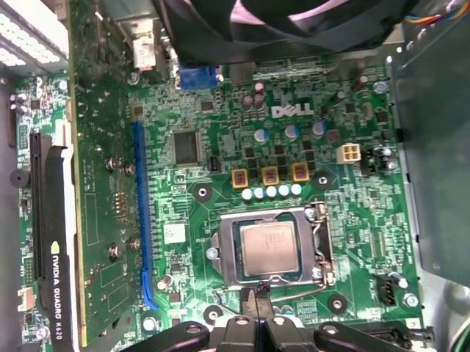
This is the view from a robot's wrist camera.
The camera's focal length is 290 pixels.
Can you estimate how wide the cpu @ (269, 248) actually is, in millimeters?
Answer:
~33 millimeters
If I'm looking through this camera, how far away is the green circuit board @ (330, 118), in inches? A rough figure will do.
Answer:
~7 inches
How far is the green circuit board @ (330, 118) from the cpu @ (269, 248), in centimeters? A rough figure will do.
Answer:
~9 centimeters
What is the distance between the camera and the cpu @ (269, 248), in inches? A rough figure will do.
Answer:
~7 inches
